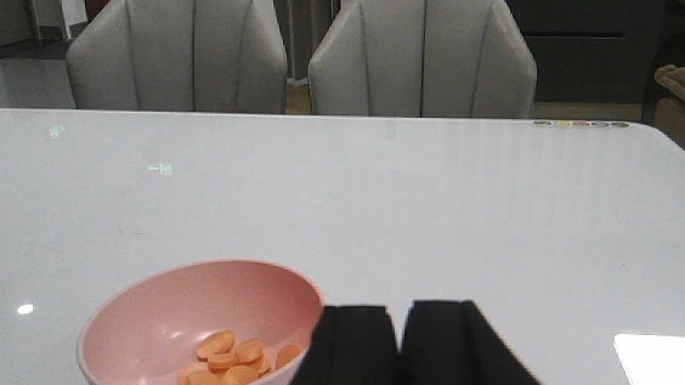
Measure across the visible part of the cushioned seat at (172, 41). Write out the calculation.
True span ≈ 41.7 cm
Edge pixels: (75, 40), (282, 44)
Apparent span = sqrt((282 - 75)^2 + (44 - 40)^2) = 207 px
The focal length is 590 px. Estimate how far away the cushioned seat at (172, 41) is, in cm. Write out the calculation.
Distance from the camera = focal length * true span / apparent span = 590 * 41.7 / 207 = 118.9 cm
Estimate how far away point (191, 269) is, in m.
0.402
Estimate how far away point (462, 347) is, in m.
0.103
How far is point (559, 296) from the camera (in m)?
0.471
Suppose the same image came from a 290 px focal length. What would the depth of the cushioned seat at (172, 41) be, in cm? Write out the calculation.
Distance from the camera = focal length * true span / apparent span = 290 * 41.7 / 207 = 58.4 cm
